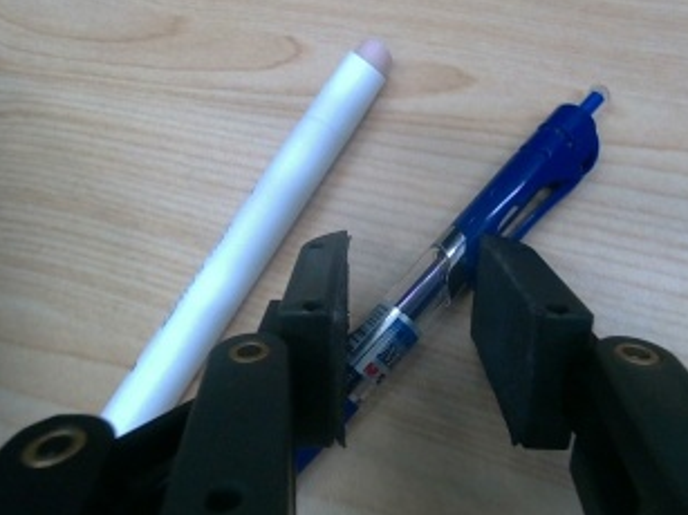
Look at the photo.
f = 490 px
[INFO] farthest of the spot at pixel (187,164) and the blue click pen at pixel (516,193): the spot at pixel (187,164)
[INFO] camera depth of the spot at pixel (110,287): 12.7 cm
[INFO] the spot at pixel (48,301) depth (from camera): 12.8 cm
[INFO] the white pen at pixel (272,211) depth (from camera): 11.6 cm
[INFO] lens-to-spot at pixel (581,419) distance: 6.9 cm
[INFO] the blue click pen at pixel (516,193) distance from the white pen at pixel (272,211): 5.6 cm
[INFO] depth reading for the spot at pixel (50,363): 12.2 cm
